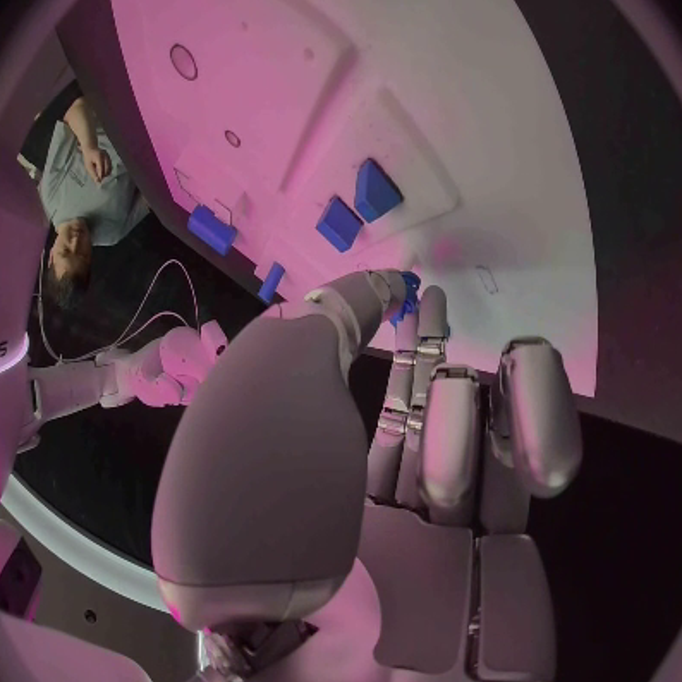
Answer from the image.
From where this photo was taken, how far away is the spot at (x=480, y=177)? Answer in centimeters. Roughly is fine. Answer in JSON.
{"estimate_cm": 8}
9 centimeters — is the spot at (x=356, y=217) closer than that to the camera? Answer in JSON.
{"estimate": false}
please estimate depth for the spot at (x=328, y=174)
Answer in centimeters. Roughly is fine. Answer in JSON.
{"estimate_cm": 12}
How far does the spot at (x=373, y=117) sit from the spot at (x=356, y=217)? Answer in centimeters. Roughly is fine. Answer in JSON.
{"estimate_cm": 6}
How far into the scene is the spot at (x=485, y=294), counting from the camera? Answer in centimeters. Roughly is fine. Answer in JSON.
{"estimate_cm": 13}
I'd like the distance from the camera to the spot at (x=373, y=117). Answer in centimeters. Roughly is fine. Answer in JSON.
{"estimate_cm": 8}
